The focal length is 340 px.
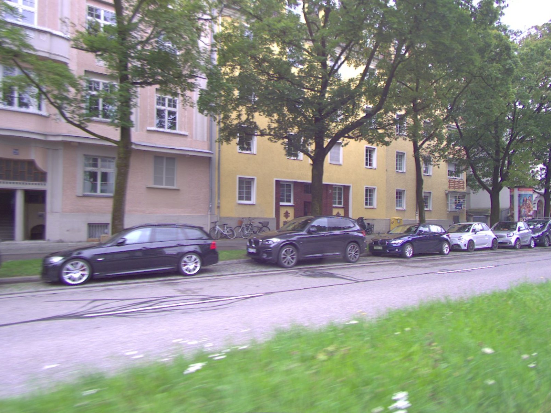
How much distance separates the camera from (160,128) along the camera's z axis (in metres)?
18.4

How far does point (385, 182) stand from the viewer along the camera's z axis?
28253 millimetres

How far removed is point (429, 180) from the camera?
31566 millimetres

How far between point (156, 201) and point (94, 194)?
10.1 feet

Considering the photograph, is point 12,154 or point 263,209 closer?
point 12,154

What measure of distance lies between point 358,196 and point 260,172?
8920 mm

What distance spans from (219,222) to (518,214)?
2204cm

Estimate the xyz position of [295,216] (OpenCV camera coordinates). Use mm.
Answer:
(1379, 656, 23501)

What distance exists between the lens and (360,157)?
26795 millimetres

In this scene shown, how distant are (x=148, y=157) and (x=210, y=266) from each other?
986cm

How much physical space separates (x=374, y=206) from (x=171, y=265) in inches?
843

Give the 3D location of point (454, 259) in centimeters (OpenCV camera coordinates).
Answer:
(662, 190, 1278)

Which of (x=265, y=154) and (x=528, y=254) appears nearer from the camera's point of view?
(x=528, y=254)

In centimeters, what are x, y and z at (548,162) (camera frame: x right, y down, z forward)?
(2220, -341, 2830)

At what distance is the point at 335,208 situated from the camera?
25600 mm

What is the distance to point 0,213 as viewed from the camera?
1799 centimetres

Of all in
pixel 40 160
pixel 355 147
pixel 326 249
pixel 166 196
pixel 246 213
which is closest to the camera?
pixel 326 249

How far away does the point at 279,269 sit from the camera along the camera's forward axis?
10332 millimetres

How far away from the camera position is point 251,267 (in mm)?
10485

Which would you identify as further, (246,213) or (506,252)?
(246,213)

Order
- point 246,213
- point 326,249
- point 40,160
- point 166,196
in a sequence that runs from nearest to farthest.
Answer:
point 326,249 < point 40,160 < point 166,196 < point 246,213

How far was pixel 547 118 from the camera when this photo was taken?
772 inches

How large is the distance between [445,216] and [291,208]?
1765 cm
